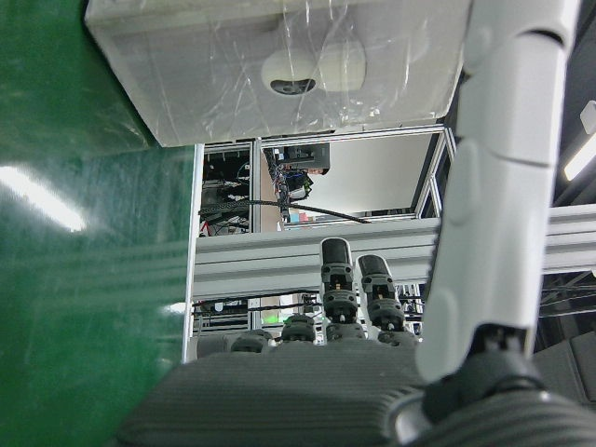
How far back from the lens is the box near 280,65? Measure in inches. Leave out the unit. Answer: 7.9
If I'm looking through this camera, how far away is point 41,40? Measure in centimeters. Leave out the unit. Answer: 15.1
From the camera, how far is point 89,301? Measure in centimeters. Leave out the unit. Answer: 16.8
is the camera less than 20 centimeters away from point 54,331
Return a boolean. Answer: true
